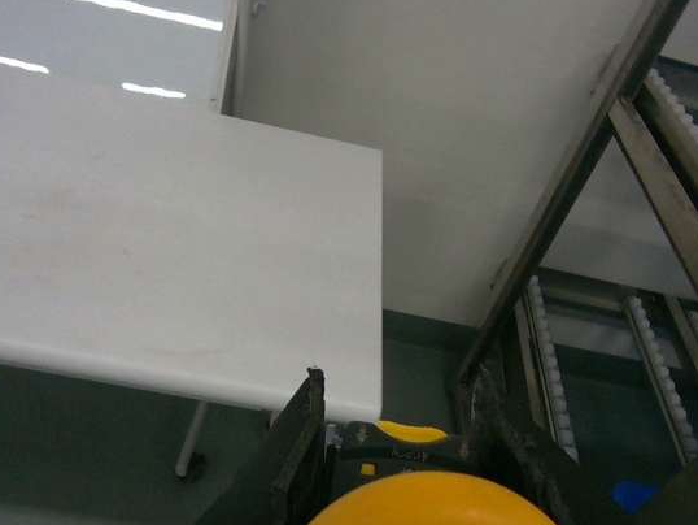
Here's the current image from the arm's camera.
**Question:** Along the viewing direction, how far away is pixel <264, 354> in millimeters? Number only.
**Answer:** 448

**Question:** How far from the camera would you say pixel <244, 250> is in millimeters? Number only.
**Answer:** 551

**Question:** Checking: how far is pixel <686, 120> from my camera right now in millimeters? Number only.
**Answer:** 901

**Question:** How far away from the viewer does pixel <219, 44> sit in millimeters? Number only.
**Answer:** 781

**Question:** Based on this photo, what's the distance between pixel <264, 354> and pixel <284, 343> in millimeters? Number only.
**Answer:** 23

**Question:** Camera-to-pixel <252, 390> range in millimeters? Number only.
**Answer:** 419

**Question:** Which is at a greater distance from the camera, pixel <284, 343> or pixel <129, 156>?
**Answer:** pixel <129, 156>

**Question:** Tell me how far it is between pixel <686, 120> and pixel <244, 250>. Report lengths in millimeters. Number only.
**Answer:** 802

